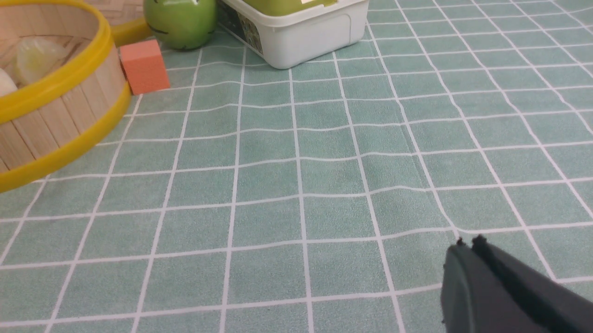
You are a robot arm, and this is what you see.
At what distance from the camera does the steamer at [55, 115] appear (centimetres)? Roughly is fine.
31cm.

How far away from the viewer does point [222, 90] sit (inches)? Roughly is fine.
16in.

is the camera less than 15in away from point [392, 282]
Yes.

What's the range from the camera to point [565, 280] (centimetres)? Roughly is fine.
24cm.

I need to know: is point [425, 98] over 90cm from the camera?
No.

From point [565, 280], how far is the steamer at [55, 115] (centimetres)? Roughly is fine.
36cm.

